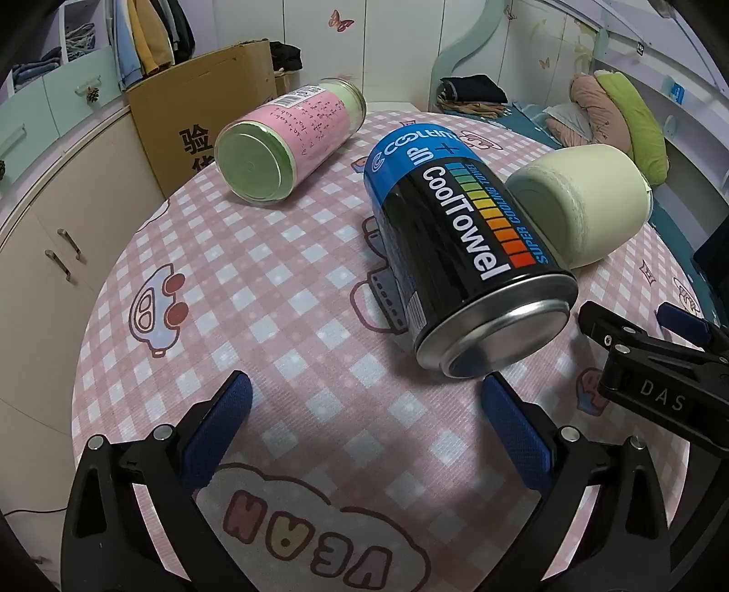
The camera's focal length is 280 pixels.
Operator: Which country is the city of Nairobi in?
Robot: Nairobi is in Kenya.
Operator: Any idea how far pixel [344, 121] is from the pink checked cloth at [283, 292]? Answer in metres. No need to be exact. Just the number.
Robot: 0.14
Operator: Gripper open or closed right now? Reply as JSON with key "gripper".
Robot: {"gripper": "open"}
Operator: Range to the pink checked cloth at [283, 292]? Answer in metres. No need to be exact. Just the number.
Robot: 0.15
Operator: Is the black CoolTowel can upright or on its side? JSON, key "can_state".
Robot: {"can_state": "on its side"}
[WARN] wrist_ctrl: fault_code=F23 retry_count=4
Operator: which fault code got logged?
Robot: Fault code F23
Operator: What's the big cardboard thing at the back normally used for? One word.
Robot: Storage
